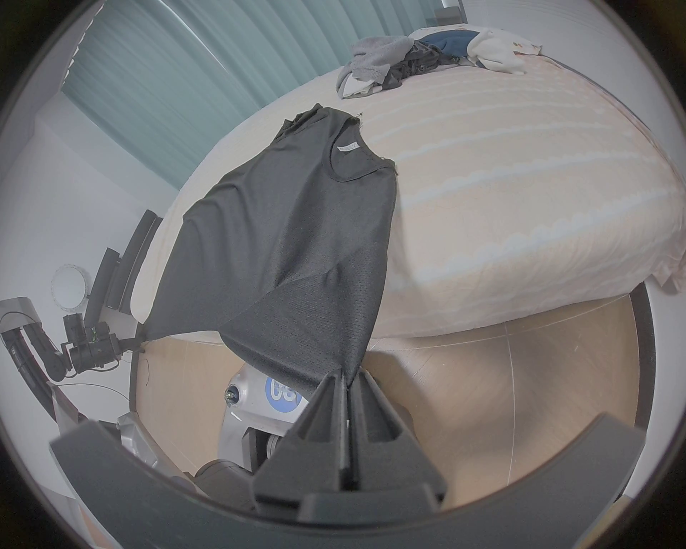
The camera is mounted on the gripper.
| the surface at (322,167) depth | 24 cm |
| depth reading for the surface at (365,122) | 28 cm |
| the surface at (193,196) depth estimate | 60 cm |
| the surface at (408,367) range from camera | 46 cm |
